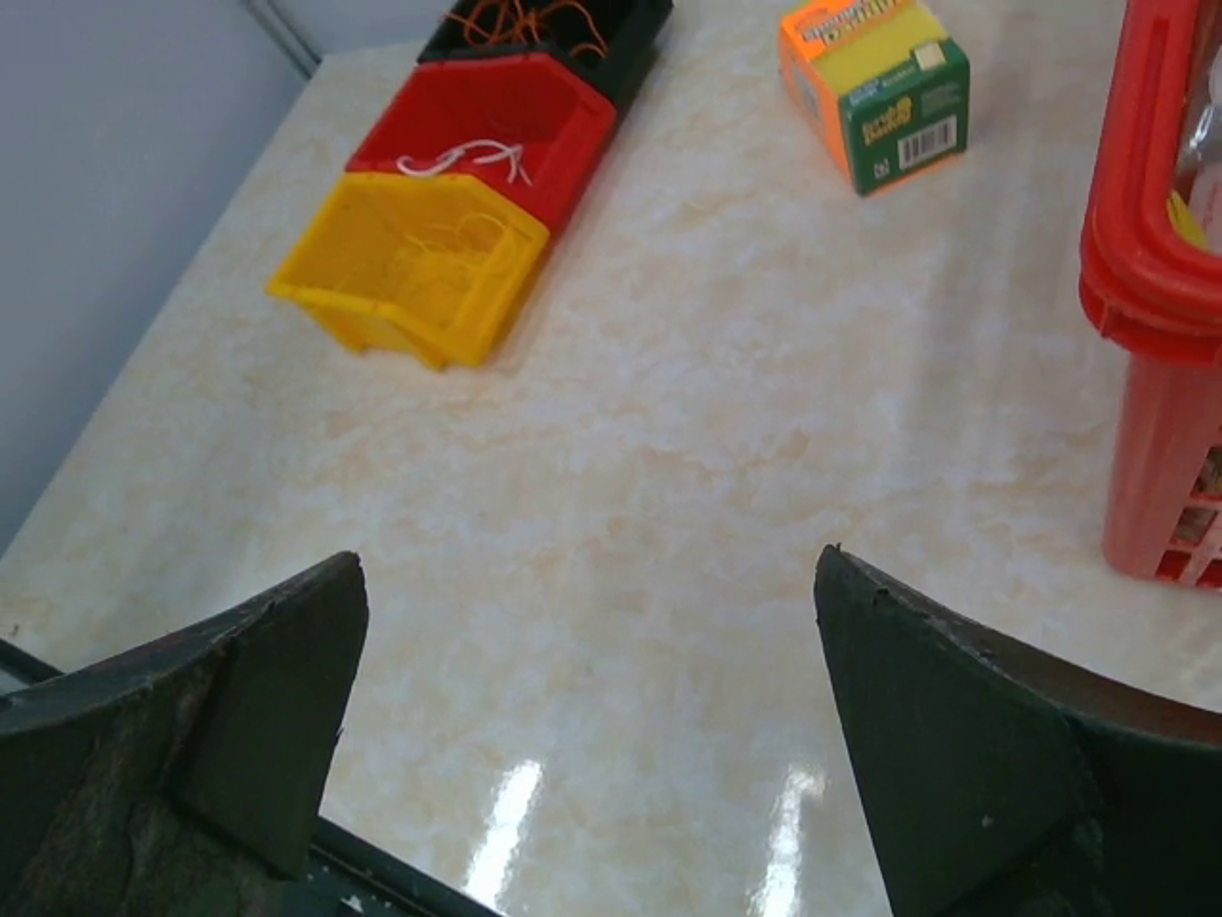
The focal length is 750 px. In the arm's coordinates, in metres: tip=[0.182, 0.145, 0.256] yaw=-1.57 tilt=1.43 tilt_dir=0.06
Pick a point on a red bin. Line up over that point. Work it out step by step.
Red bin: pixel (1152, 287)
Going straight down, the gripper lands at: (800, 766)
Error right in the image ≈ 0.111 m
Error up in the image ≈ 0.039 m
Image right, in the arm's axes = (cos(yaw), sin(yaw)) = (cos(-1.57), sin(-1.57)) = (0.001, -1.000)
Image up, in the arm's axes = (-sin(yaw), cos(yaw)) = (1.000, 0.001)
Move = error right * image right + error up * image up = 0.111 * (0.001, -1.000) + 0.039 * (1.000, 0.001) = (0.039, -0.111) m
New position = tip + move = (0.182, 0.145) + (0.039, -0.111) = (0.221, 0.034) m
Distance to move = sqrt(0.039^2 + (-0.111)^2) = 0.118 m
Lined up before moving (within 0.02 m)? 0.118 >= 0.02, so no
